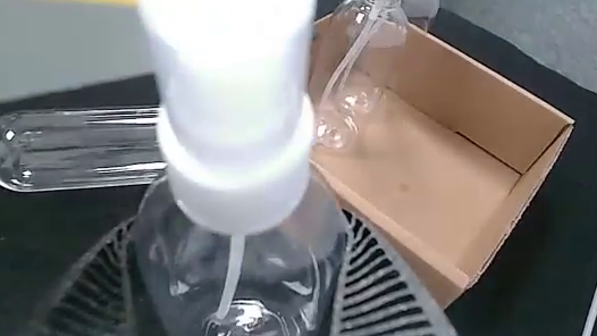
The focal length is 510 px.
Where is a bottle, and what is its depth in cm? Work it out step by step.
Location: (42, 150)
Endpoints: (55, 110), (58, 188)
Size in the image = √((58 - 55)² + (188 - 110)²) = 78 px
Physical size ≈ 4.0 cm
Distance from the camera = focal length × physical size / size in the image = 510 × 4.0 / 78 = 26.2 cm
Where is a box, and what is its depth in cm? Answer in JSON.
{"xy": [451, 158], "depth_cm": 33.0}
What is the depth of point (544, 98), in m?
0.377
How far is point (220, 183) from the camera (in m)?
0.081
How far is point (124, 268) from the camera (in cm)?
10.6
